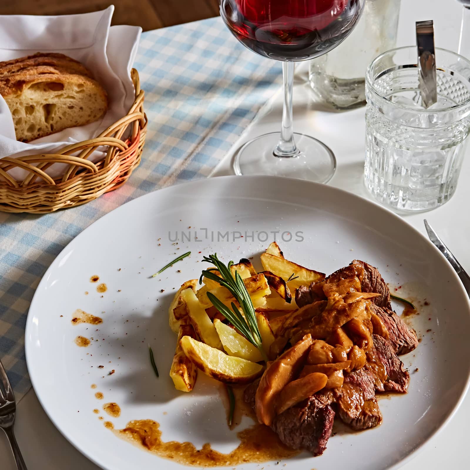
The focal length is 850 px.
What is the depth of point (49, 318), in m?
0.564
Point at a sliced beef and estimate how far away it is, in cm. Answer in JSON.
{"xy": [347, 284], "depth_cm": 53.1}
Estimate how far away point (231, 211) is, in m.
0.633
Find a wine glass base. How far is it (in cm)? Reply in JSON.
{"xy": [288, 166], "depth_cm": 69.5}
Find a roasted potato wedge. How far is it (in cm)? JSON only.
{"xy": [220, 363], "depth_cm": 51.1}
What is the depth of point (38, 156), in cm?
61.0
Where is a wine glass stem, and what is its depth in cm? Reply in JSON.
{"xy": [286, 124], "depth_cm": 67.7}
